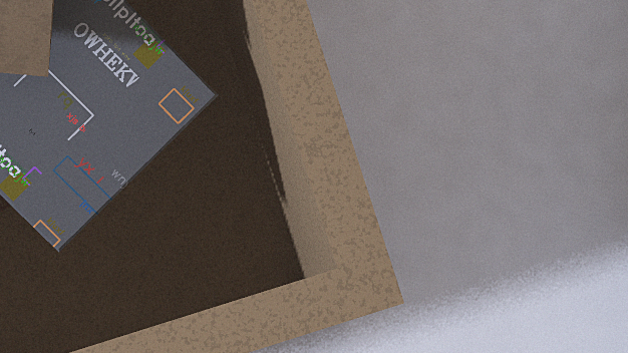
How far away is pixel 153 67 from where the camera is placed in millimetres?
353

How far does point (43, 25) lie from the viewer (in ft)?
0.970

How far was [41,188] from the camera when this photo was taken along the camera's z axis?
35.0 cm

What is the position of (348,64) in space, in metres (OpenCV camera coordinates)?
(0.014, -0.045, 0.482)

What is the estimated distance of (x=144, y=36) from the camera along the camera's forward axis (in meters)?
0.352

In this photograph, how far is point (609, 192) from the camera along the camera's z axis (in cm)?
48.1

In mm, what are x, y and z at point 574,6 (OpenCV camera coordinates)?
(106, -70, 490)

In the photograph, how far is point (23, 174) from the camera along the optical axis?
349 mm

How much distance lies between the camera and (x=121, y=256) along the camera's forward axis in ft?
1.522

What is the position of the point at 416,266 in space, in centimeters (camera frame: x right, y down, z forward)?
(4.1, 3.6, 47.3)

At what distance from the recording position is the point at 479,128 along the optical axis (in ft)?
1.578

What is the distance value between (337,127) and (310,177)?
0.015m

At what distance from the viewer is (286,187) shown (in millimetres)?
398
